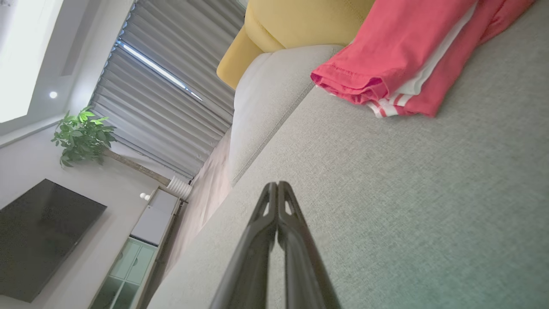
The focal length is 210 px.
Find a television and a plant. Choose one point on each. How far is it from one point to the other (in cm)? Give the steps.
Television: pixel (39, 240), depth ≈ 182.5 cm
Plant: pixel (82, 135), depth ≈ 268.6 cm
Offset in the image plane ≈ 116.6 cm
Depth offset = 268.6 − 182.5 = 86.1 cm
Straight-line distance = √(offset in the image plane² + depth offset²) = √(116.6² + 86.1²) = 144.9 cm
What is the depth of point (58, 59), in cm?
256.4
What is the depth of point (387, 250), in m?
0.142
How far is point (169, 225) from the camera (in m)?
2.637
